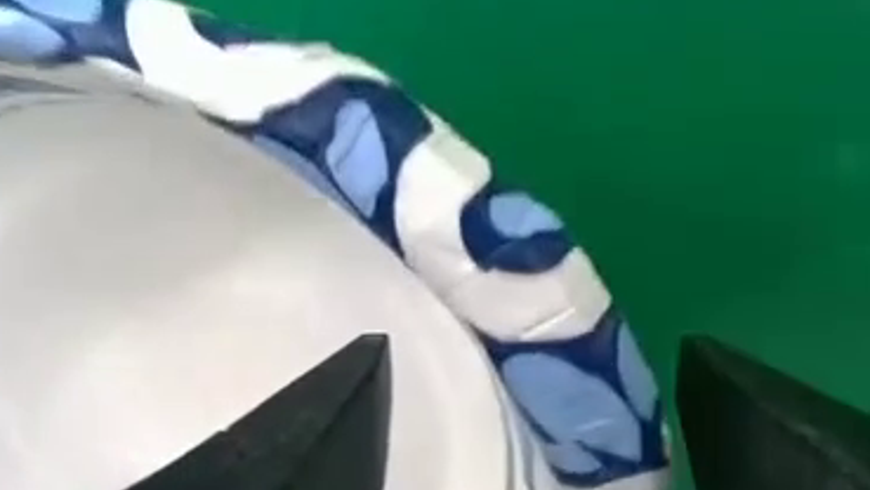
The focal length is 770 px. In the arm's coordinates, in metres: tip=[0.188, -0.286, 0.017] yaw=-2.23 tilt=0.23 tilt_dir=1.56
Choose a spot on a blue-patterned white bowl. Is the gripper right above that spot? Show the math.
Blue-patterned white bowl: pixel (31, 274)
Spot straight below the gripper: (549, 297)
Offset right in the picture: about -0.091 m
Offset up in the picture: about -0.001 m
Picture right, in the arm's axes = (cos(yaw), sin(yaw)) = (cos(-2.23), sin(-2.23)) = (-0.612, -0.790)
Picture up, in the arm's axes = (-sin(yaw), cos(yaw)) = (0.790, -0.612)
Move = offset right * picture right + offset up * picture up = -0.091 * (-0.612, -0.790) + (-0.001) * (0.790, -0.612) = (0.055, 0.073) m
Goal = tip + move = (0.188, -0.286) + (0.055, 0.073) = (0.243, -0.213) m
Length of the move = sqrt(0.055^2 + 0.073^2) = 0.091 m
Lined up (within 0.02 m)? 0.091 >= 0.02, so no
